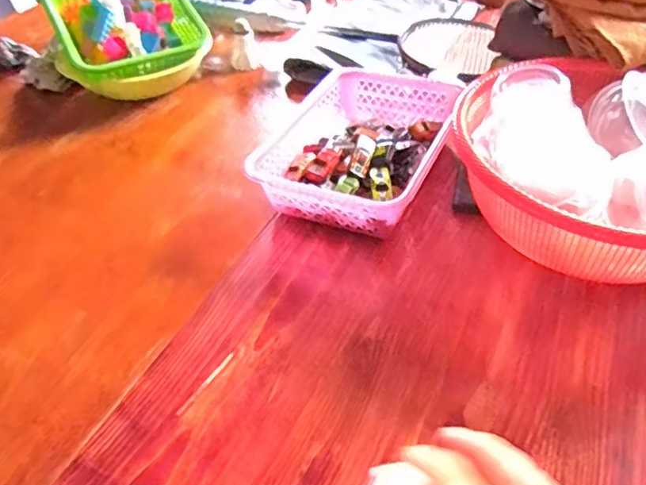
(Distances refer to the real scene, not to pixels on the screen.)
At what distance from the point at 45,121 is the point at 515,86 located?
2.545 feet

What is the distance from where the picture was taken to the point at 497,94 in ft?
2.186

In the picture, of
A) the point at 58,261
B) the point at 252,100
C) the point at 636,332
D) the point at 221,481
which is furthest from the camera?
the point at 252,100

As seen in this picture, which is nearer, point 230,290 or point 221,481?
point 221,481

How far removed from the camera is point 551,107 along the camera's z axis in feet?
2.066

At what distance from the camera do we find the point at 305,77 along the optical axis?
1023mm

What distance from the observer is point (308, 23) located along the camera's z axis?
47.55 inches

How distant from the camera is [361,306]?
632 mm

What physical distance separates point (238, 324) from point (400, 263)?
0.197m

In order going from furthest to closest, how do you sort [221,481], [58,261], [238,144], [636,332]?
[238,144] > [58,261] > [636,332] > [221,481]

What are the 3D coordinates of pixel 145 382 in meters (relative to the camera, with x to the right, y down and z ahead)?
(-0.172, 0.136, 0.585)

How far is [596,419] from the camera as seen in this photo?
0.503 meters

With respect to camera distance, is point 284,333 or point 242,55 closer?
point 284,333

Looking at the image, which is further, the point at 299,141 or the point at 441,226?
the point at 299,141

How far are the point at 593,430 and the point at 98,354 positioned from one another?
1.597 ft

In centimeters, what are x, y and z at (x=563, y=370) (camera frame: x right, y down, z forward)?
(23.4, 12.4, 54.4)

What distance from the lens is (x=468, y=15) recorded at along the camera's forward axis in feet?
3.931

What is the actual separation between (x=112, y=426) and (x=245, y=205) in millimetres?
330

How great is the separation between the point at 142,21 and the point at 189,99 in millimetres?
179

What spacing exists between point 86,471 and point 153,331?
0.155m

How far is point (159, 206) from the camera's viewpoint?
2.610 ft

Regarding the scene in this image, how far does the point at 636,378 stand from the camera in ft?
1.734

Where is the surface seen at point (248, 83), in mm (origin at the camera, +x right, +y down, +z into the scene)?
(-132, -286, 1055)
